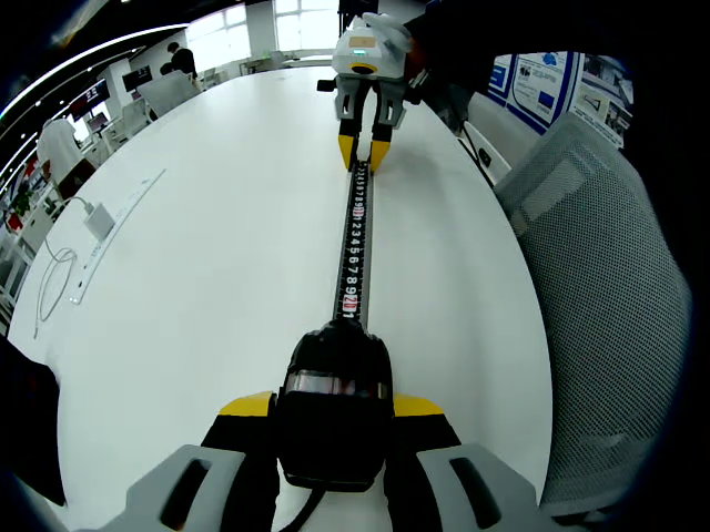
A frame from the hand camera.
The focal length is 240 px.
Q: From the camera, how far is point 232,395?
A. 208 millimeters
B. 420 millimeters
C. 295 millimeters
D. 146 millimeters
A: D
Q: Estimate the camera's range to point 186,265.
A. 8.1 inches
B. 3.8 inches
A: A
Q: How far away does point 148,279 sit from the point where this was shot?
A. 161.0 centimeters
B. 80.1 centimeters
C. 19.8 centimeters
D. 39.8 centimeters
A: C
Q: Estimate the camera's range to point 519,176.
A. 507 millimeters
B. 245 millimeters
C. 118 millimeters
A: B
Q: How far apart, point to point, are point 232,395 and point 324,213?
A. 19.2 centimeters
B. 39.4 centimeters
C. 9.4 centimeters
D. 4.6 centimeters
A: A
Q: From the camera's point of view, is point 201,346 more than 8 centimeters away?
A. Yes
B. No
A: A
